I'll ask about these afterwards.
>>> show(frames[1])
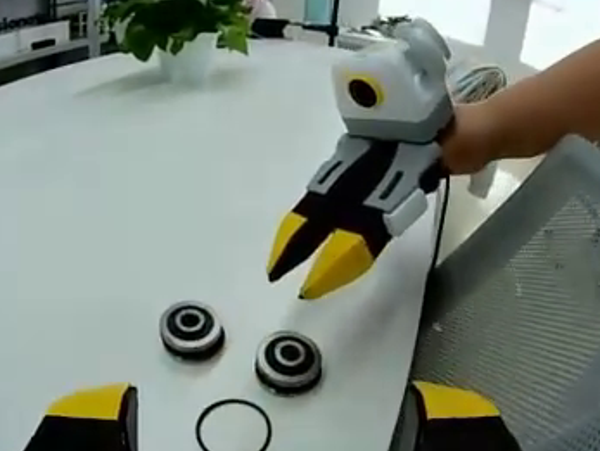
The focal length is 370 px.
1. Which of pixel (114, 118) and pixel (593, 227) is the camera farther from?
Pixel (114, 118)
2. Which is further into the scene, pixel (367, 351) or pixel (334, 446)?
Pixel (367, 351)
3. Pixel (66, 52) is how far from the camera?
85 inches
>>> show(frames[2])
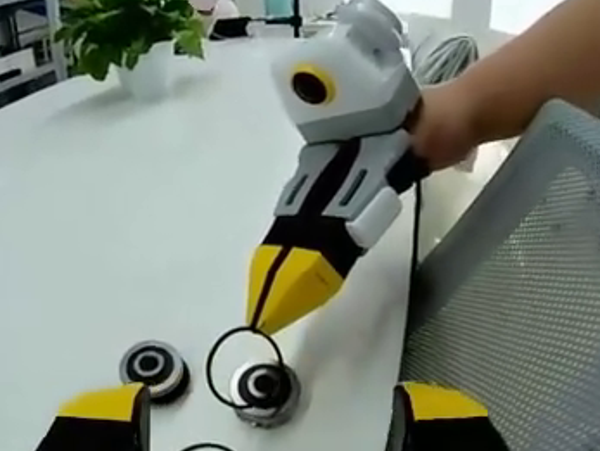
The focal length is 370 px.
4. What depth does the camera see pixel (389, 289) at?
11 inches
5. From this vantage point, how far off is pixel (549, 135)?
8 inches
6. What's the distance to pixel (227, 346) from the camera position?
9 inches
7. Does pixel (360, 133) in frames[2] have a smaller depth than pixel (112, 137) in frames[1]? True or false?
True
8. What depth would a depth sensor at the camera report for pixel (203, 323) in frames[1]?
9 inches
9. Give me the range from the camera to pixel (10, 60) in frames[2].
67 inches
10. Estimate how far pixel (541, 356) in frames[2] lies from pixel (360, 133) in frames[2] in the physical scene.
7 inches
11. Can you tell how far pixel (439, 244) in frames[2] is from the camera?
12 inches
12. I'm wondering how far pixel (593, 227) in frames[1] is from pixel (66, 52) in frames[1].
122 inches
